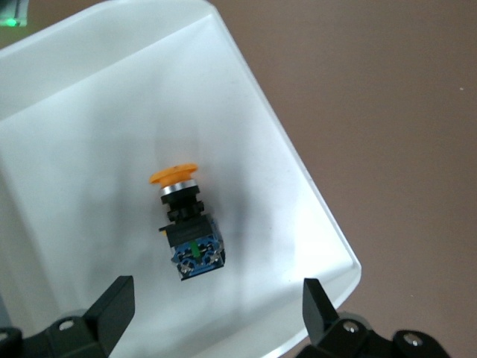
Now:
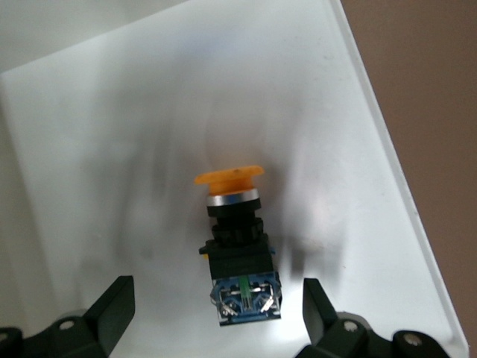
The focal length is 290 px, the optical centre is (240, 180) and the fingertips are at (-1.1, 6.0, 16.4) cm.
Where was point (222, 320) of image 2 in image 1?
[182, 276]
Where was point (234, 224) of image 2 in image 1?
[180, 205]
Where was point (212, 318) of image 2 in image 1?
[175, 276]
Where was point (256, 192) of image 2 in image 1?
[193, 181]
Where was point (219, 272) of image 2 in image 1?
[175, 241]
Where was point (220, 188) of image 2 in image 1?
[167, 181]
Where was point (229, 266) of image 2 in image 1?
[181, 235]
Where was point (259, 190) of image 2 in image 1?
[197, 180]
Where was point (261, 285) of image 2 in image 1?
[207, 245]
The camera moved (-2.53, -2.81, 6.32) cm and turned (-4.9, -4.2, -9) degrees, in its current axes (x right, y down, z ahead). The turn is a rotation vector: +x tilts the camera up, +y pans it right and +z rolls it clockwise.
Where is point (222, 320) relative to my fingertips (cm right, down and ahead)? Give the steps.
Match in image 1: (182, 276)
Lens distortion: small
With the camera's turn undone = (182, 276) rotated by (4.9, 4.2, 9) degrees = (193, 240)
Parallax in y = 240 - 320 = -80 px
Pixels from centre = 240 - 180 = 60 px
Depth = (focal length × move down - pixels from centre × move ahead) / parallax = (290 × (-2.81) - 60 × 6.32) / (-80) = (-814.9 - 379.2) / (-80) = -1194.1 / (-80) = 14.9 cm
Right of the camera = (x - centre x) × depth / focal length = (222 - 240) × 14.9 / 290 = -0.9 cm
Down from the camera = (y - centre y) × depth / focal length = (320 - 180) × 14.9 / 290 = 7.2 cm
From the fingertips = (right, down, depth) - fingertips = (-0.9, 7.2, 14.9) - (-1.1, 6.0, 16.4) = (0.2, 1.2, -1.5) cm
Between the fingers? maybe
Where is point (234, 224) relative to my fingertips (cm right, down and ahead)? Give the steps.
Match in image 1: (180, 205)
Lens distortion: small
With the camera's turn undone = (180, 205) rotated by (4.9, 4.2, 9) degrees = (201, 172)
Parallax in y = 172 - 224 = -52 px
Pixels from centre = 172 - 180 = -8 px
Depth = (focal length × move down - pixels from centre × move ahead) / parallax = (290 × (-2.81) - (-8) × 6.32) / (-52) = (-814.9 - (-50.56)) / (-52) = -764.34 / (-52) = 14.7 cm
Right of the camera = (x - centre x) × depth / focal length = (234 - 240) × 14.7 / 290 = -0.3 cm
Down from the camera = (y - centre y) × depth / focal length = (224 - 180) × 14.7 / 290 = 2.2 cm
From the fingertips = (right, down, depth) - fingertips = (-0.3, 2.2, 14.7) - (-1.1, 6.0, 16.4) = (0.8, -3.8, -1.7) cm
Between the fingers? no
